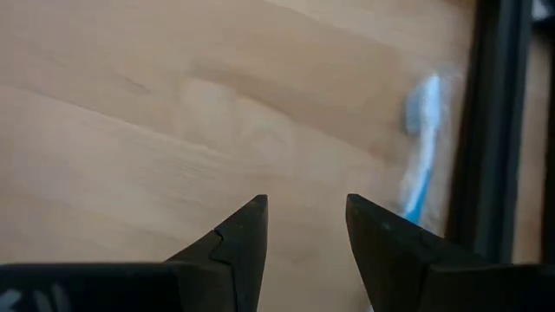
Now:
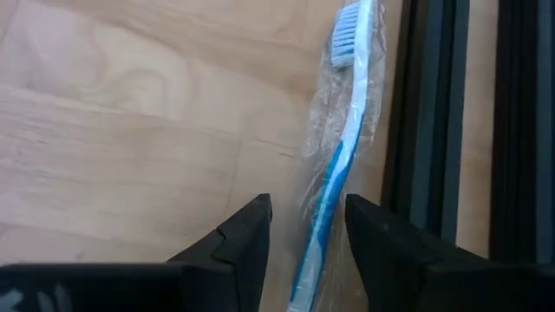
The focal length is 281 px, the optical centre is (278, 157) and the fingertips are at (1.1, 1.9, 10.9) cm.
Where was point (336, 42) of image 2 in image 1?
[410, 114]
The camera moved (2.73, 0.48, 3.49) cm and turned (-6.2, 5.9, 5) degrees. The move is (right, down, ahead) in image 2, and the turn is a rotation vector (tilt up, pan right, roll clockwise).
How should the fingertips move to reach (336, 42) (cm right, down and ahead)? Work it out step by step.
Same point in image 1: (410, 114)
Lens distortion: small
Corrected for the turn = (410, 114) rotated by (6.2, -5.9, -5) degrees = (374, 75)
Parallax in x = 374 - 336 = 38 px
Pixels from centre = 374 - 278 = 96 px
Depth = (focal length * move right - pixels from centre * move ahead) / parallax = (281 * 2.73 - 96 * 3.49) / 38 = (767.13 - 335.04) / 38 = 432.09 / 38 = 11.4 cm
Right of the camera = (x - centre x) * depth / focal length = (336 - 278) * 11.4 / 281 = 2.4 cm
Down from the camera = (y - centre y) * depth / focal length = (42 - 157) * 11.4 / 281 = -4.7 cm
Offset = (right, down, depth) - fingertips = (2.4, -4.7, 11.4) - (1.1, 1.9, 10.9) = (1.3, -6.6, 0.5) cm
Between the fingers? no
